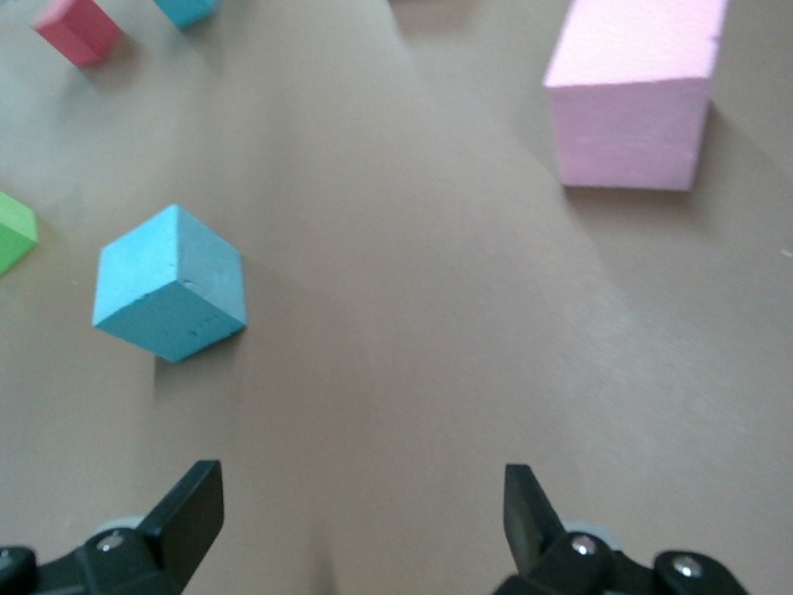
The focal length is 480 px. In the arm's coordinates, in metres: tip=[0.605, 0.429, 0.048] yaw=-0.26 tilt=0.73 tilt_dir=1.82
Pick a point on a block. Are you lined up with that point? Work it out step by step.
Block: at (169, 279)
Going straight down, the gripper lands at: (424, 492)
Offset right in the picture ≈ -0.116 m
Offset up in the picture ≈ 0.106 m
Picture right, in the arm's axes = (cos(yaw), sin(yaw)) = (cos(-0.26), sin(-0.26)) = (0.966, -0.257)
Picture up, in the arm's axes = (-sin(yaw), cos(yaw)) = (0.257, 0.966)
Move = offset right × picture right + offset up × picture up = -0.116 × (0.966, -0.257) + 0.106 × (0.257, 0.966) = (-0.085, 0.132) m
New position = tip + move = (0.605, 0.429) + (-0.085, 0.132) = (0.520, 0.561) m
Length of the move = √((-0.085)² + 0.132²) = 0.157 m
Lined up (within 0.02 m)? 0.157 ≥ 0.02, so no
